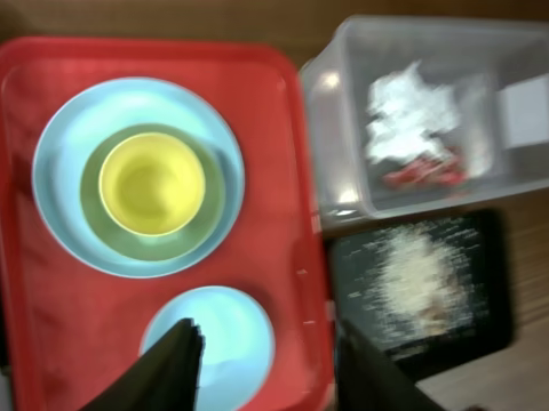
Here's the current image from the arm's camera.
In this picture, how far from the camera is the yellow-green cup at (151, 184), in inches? 12.2in
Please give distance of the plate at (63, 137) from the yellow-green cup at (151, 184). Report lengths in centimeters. 9.5cm
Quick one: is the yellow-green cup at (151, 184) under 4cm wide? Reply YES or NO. NO
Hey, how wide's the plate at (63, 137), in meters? 0.185m
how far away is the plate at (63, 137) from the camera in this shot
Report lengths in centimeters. 32.5cm
